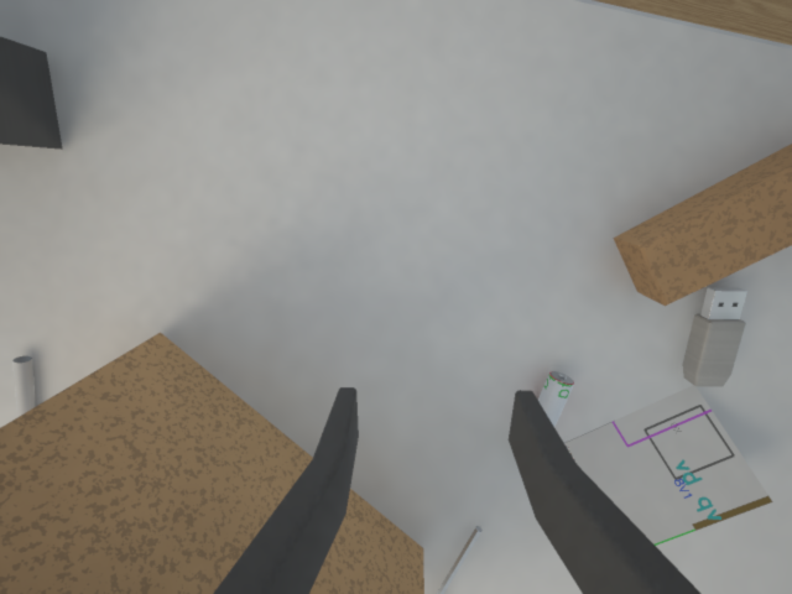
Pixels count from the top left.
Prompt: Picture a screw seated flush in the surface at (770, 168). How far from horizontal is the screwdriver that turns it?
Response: 0 degrees

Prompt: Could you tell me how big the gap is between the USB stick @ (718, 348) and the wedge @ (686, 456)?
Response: 0.4 centimeters

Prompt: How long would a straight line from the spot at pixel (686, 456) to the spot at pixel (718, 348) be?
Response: 5.1 centimeters

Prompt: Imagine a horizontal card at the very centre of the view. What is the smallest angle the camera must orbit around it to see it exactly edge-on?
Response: 73 degrees

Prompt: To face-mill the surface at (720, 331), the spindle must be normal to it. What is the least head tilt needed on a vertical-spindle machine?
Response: 0 degrees

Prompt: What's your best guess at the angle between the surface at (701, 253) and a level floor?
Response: 0 degrees

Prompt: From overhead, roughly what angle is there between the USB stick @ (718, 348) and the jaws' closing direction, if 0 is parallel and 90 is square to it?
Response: 89 degrees

